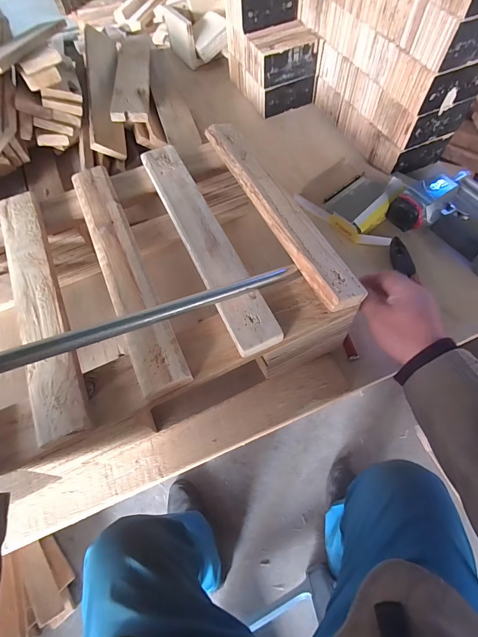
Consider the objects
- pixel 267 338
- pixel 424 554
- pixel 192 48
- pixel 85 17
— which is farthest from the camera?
pixel 85 17

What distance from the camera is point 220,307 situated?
36.5 cm

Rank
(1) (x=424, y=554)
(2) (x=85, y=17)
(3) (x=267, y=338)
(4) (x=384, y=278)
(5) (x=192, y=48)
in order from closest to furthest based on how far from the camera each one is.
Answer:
(3) (x=267, y=338) → (4) (x=384, y=278) → (1) (x=424, y=554) → (5) (x=192, y=48) → (2) (x=85, y=17)

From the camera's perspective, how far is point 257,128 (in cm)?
73.5

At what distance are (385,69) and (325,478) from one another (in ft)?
3.17

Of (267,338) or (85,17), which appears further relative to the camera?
(85,17)

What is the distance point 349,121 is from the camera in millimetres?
679

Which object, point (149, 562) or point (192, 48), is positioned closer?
point (149, 562)

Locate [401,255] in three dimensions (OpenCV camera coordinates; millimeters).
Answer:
(262, -101, 544)

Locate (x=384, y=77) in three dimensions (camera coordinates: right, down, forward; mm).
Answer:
(242, -401, 559)

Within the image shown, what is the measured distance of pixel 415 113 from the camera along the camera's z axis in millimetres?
531

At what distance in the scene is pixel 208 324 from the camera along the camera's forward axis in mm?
377

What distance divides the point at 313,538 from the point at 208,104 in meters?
1.13

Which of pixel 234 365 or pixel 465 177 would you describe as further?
pixel 465 177

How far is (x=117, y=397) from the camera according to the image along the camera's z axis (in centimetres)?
33.6

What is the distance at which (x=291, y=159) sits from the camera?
0.68 m

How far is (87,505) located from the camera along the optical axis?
402 mm

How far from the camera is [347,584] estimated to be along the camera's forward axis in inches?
18.85

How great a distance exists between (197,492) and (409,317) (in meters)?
0.85

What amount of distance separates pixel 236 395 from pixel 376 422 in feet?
2.40

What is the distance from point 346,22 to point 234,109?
10.61 inches

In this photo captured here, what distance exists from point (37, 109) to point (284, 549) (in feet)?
3.71

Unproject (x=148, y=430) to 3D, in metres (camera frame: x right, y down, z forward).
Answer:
(-0.107, 0.132, 0.399)
